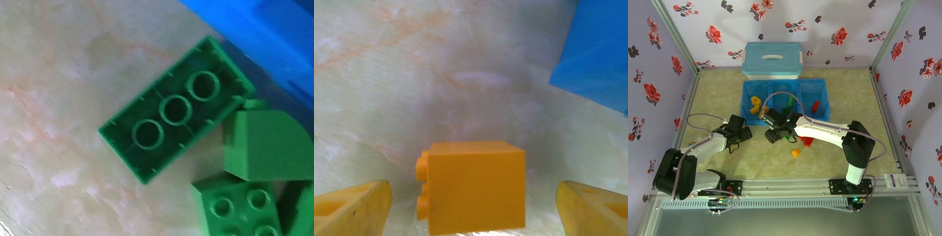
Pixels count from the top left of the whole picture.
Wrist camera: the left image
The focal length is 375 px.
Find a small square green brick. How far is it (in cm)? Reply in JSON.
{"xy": [237, 211], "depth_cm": 16.4}
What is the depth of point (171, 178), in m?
0.184
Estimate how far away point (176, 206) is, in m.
0.184
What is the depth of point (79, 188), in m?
0.185
